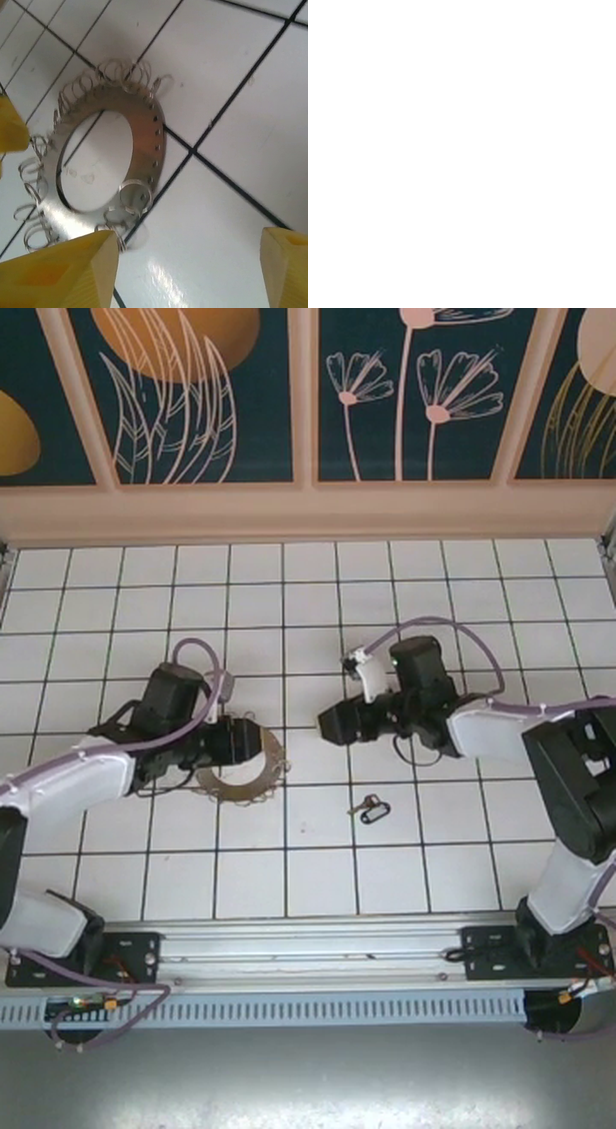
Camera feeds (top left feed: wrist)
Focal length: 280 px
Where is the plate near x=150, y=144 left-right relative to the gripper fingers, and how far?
1.0 inches to the left
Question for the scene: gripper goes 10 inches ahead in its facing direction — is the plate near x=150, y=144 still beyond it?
No
